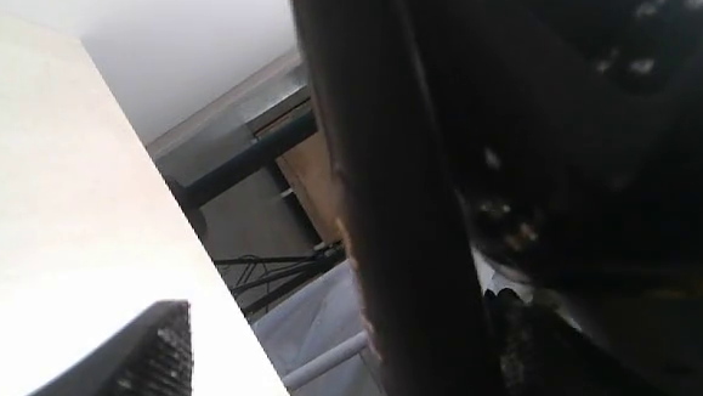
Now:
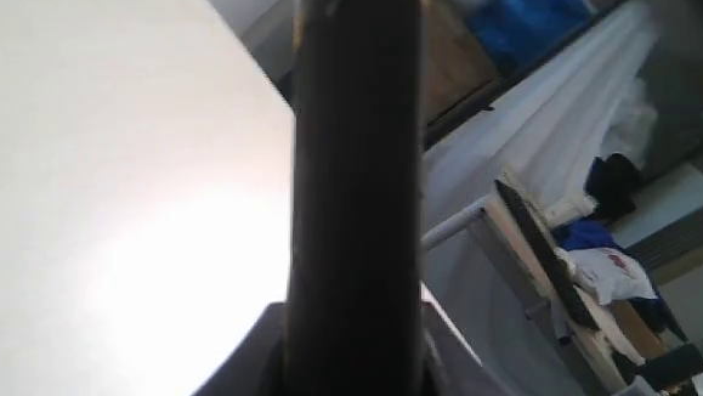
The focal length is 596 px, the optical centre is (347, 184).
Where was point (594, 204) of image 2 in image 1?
hidden
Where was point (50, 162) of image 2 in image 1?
out of view
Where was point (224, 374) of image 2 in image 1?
on the gripper
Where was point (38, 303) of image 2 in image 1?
out of view
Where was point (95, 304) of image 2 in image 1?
out of view
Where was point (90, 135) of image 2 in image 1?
out of view
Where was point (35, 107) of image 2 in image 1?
out of view
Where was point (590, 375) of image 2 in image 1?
out of view
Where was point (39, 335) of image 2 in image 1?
out of view
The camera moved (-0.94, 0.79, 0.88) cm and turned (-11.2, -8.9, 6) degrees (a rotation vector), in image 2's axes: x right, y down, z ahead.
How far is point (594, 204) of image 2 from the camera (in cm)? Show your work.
In image 1: hidden, so can't triangulate
Estimated depth ~ 192.5 cm
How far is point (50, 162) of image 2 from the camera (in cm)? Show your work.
In image 1: out of view, so can't triangulate
Estimated depth ~ 40.7 cm
